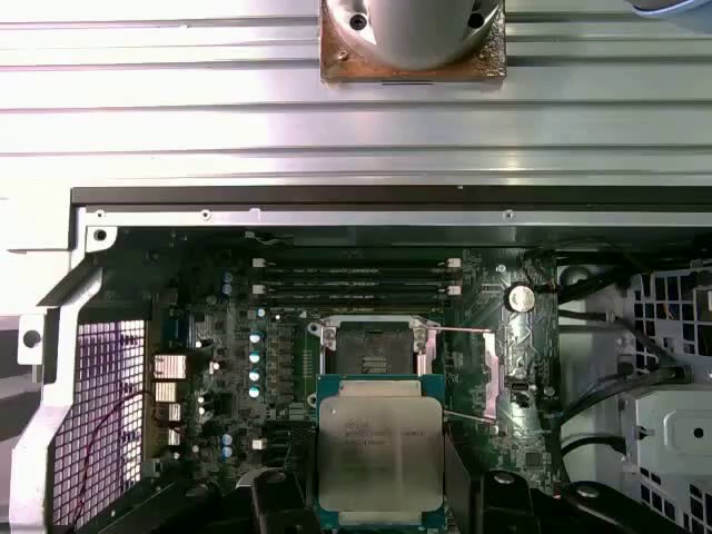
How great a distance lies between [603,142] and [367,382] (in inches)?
12.89

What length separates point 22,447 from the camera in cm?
20.0

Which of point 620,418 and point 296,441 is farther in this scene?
point 620,418

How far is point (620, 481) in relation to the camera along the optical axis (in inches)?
13.60

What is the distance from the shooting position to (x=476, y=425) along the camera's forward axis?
0.337 metres

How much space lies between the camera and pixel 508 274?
34.5 centimetres

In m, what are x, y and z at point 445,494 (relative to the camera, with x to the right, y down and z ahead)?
(0.031, 0.075, 0.147)

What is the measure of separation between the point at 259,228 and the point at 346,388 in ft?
0.311

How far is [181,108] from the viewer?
1.236 ft

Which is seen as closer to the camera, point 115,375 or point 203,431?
point 115,375

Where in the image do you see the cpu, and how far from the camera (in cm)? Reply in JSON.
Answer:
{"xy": [381, 448], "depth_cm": 15.0}

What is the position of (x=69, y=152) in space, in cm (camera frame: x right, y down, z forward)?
(-24.4, -10.2, 37.5)

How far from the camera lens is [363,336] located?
0.341 metres

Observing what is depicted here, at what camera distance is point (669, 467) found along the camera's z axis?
25.4 centimetres

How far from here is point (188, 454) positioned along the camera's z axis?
1.107 feet

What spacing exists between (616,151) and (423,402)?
0.324m

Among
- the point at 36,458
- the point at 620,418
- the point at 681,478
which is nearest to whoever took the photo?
the point at 36,458

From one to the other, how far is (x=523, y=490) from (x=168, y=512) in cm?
8.1
